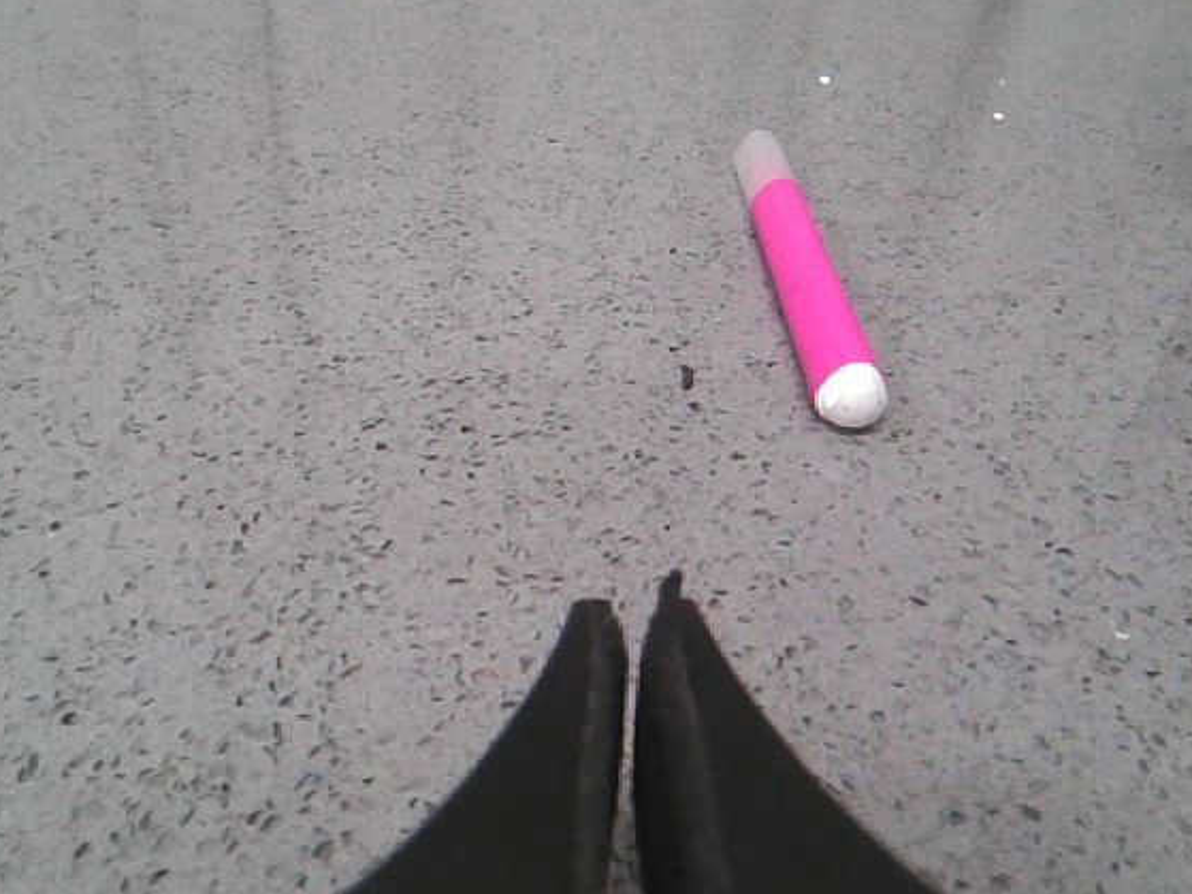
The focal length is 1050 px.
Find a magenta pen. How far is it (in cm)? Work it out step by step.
Pixel: (807, 280)
Edge pixels: (775, 291), (836, 271)
Size in the image = √((836 − 775)² + (291 − 271)²) = 64 px
True size ≈ 1.5 cm
Depth = focal length × true size / size in the image = 1050 × 1.5 / 64 = 24.6 cm
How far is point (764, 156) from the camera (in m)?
0.306
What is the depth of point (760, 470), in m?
0.211
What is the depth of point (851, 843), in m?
0.072
